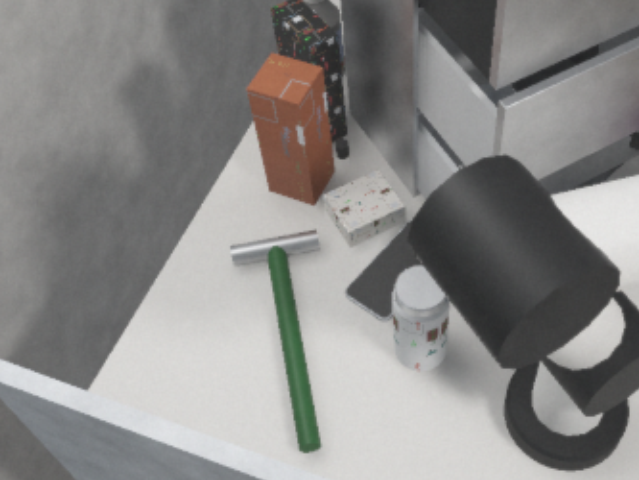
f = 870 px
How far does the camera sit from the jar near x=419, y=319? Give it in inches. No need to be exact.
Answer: 36 inches
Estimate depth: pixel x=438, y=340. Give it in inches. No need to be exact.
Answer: 37 inches
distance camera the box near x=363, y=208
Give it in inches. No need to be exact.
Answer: 44 inches
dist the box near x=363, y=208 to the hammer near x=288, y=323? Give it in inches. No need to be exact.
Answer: 7 inches
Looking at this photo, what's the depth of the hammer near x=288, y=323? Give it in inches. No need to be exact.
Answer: 41 inches
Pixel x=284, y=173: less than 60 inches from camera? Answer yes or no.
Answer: yes
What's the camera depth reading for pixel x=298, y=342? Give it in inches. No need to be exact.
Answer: 40 inches
